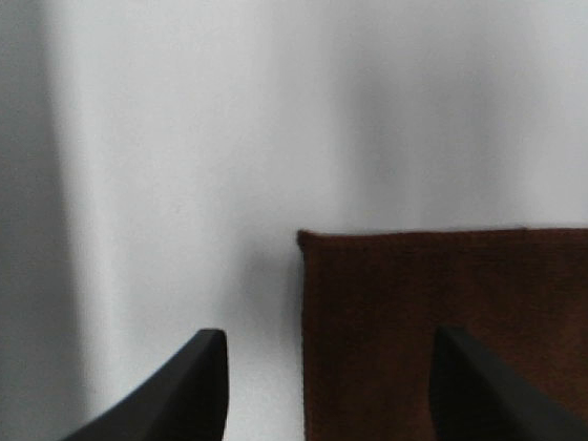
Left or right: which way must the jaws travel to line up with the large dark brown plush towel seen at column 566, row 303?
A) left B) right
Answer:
B
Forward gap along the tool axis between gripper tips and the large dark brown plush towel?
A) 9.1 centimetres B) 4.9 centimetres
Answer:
B
